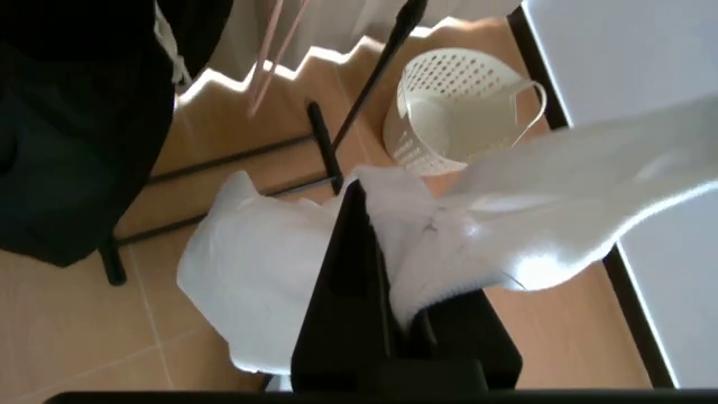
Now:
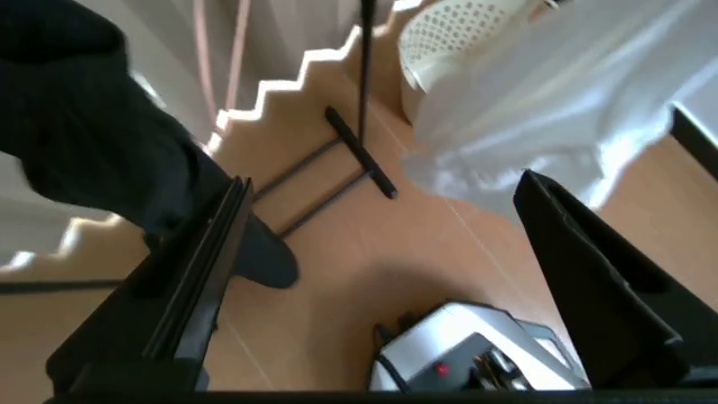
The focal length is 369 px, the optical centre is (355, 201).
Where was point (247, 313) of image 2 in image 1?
[163, 277]
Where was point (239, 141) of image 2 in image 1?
[214, 104]
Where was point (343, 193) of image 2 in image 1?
[301, 190]
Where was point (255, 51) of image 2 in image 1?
[263, 23]
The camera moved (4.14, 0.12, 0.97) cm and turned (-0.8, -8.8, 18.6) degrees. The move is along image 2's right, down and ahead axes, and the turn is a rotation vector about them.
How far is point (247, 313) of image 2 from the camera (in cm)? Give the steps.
Match in image 1: (163, 277)
Lens distortion: small
Without the rotation = (163, 277) rotated by (0.8, 8.8, -18.6) degrees = (260, 312)
Shift in x = 260 - 247 = 13 px
Pixels from centre = 260 - 355 = -95 px
Depth = (focal length · move right - pixels from centre · move ahead) / shift = (369 · 4.14 - (-95) · 0.97) / 13 = (1527.66 - (-92.15)) / 13 = 1619.81 / 13 = 124.6 cm
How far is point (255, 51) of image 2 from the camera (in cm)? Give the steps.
Match in image 1: (263, 23)
Lens distortion: small
Without the rotation = (263, 23) rotated by (0.8, 8.8, -18.6) degrees = (269, 52)
Shift in x = 269 - 255 = 14 px
Pixels from centre = 269 - 355 = -86 px
Depth = (focal length · move right - pixels from centre · move ahead) / shift = (369 · 4.14 - (-86) · 0.97) / 14 = (1527.66 - (-83.42)) / 14 = 1611.08 / 14 = 115.1 cm
